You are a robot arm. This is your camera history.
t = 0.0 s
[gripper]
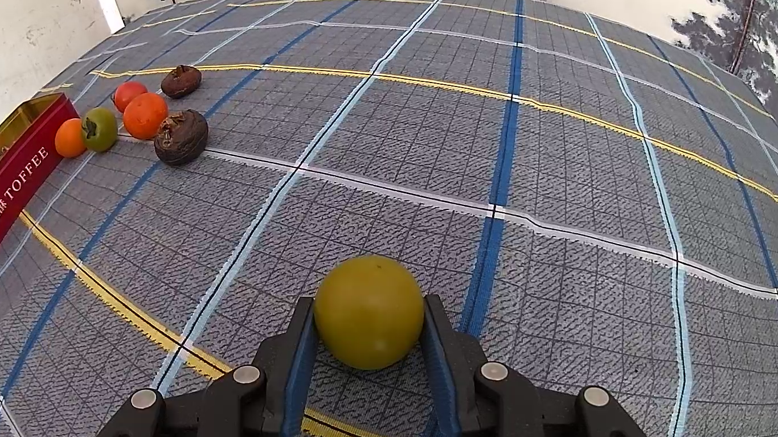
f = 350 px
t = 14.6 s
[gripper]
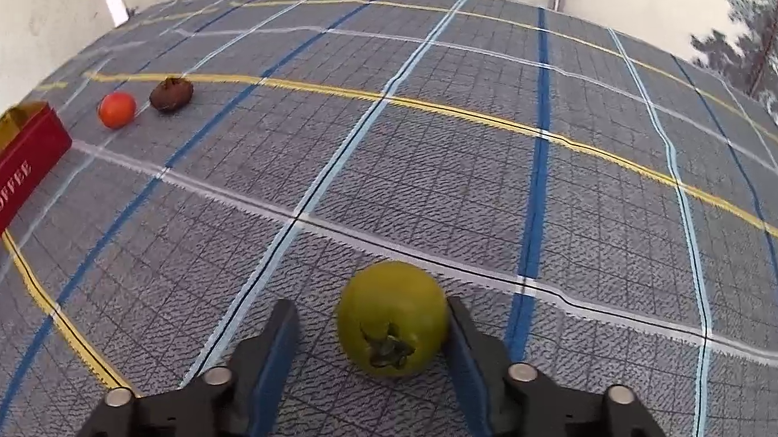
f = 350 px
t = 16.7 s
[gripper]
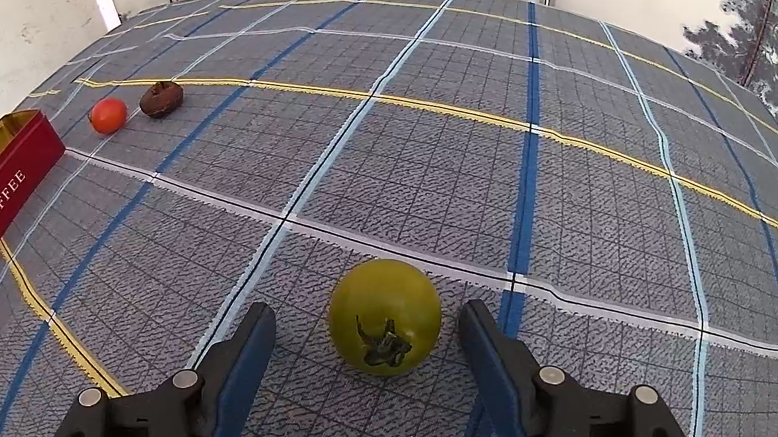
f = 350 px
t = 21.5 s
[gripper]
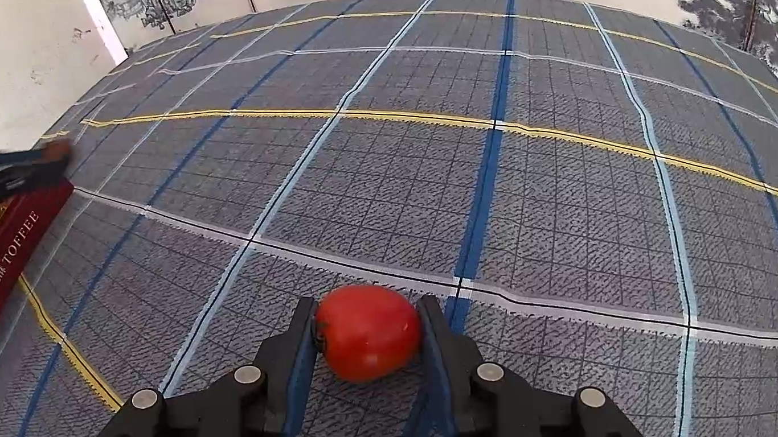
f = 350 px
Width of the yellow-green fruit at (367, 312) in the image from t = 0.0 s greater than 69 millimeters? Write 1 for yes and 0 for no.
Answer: 0
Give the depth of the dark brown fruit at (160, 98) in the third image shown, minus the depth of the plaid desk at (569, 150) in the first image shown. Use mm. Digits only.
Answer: 50
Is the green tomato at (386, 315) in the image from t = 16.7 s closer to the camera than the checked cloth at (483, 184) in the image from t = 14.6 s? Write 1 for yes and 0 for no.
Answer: 1
